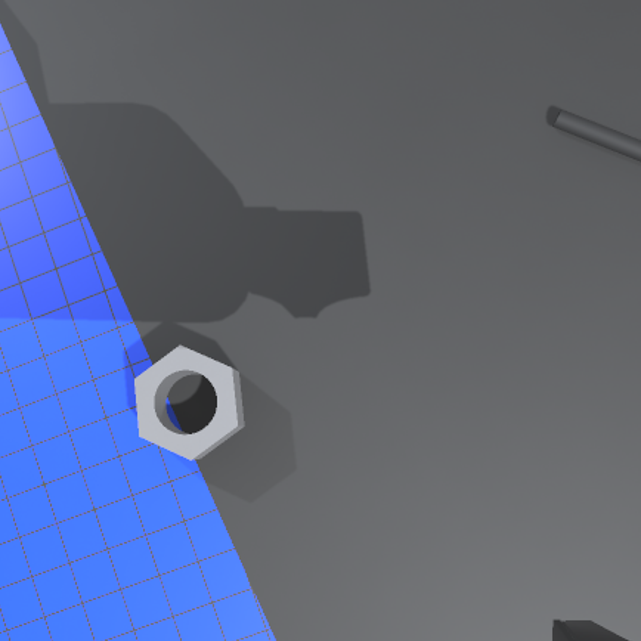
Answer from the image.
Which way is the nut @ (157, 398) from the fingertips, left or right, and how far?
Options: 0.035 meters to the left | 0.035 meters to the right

0.035 meters to the left

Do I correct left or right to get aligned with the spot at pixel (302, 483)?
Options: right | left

right

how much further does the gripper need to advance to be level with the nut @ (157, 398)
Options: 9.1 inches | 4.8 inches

4.8 inches

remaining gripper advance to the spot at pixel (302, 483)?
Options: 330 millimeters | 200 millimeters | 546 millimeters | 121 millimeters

121 millimeters

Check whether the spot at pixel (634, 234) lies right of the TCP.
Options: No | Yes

Yes

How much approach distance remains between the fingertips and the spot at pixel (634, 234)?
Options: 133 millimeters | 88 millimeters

133 millimeters

